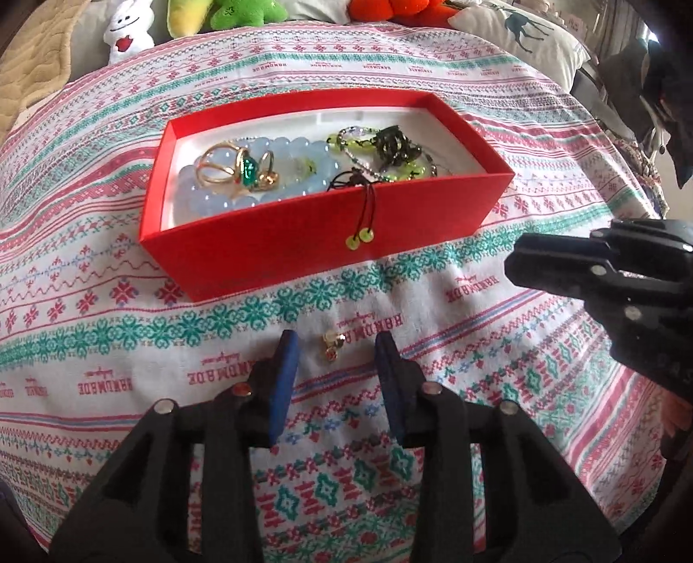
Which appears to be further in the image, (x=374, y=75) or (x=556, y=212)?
(x=374, y=75)

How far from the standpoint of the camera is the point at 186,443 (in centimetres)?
6.2

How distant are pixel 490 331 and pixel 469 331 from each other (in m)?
0.014

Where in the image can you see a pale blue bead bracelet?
(216,198)

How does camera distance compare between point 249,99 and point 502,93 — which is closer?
point 249,99

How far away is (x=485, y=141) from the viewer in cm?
12.4

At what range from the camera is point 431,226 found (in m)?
0.134

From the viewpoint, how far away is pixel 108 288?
0.350ft

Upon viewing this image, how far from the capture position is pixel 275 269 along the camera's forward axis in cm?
12.3

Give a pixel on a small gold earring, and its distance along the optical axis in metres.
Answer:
(332,344), 0.120 metres

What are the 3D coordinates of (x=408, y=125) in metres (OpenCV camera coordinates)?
(0.048, -0.098, 0.152)

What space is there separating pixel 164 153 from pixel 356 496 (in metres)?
0.185

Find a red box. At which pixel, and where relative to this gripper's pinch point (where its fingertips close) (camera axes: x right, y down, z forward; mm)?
[303,256], offset (-14, -43, -10)

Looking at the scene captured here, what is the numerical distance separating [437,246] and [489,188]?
0.049 m

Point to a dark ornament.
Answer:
(392,145)

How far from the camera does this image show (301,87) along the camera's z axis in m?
0.204

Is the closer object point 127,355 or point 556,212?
point 127,355

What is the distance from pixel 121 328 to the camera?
9.9 centimetres

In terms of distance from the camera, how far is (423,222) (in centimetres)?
12.8

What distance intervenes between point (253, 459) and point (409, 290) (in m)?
0.113

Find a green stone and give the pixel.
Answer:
(249,172)

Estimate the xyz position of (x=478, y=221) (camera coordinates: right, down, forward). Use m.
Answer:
(0.089, -0.032, 0.146)
